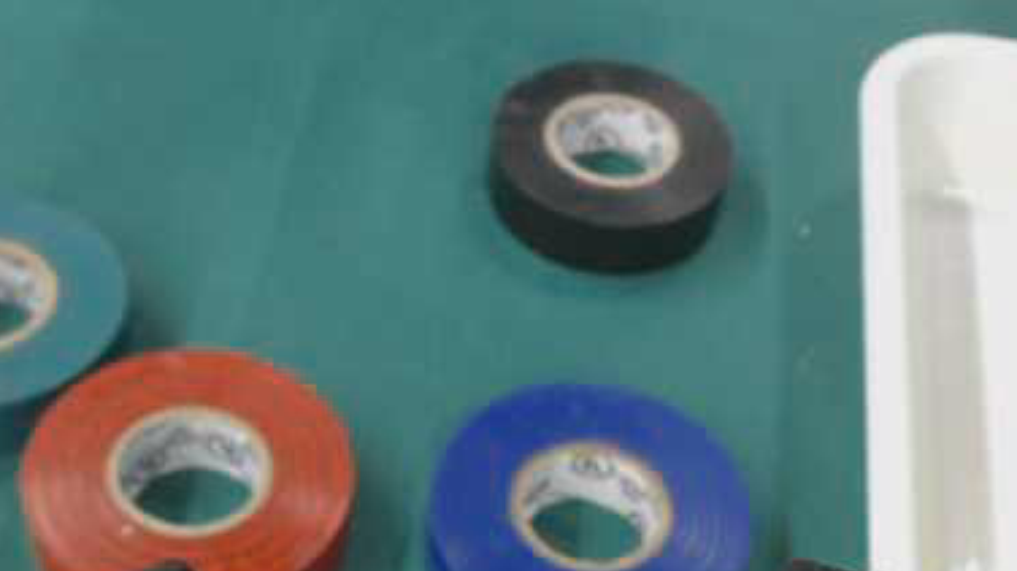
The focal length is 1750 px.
Operator: I'm curious how wide the black tape roll at <636, 215> is. (Unit: cm) Roughly is fine.
Robot: 6 cm
Operator: depth of the red roll at <187, 407>
(Unit: cm) Roughly is fine.
Robot: 40 cm
Operator: How far do you reckon the red roll at <187, 407> is from the black tape roll at <636, 215> in cm? Roughly is fine.
Robot: 13 cm
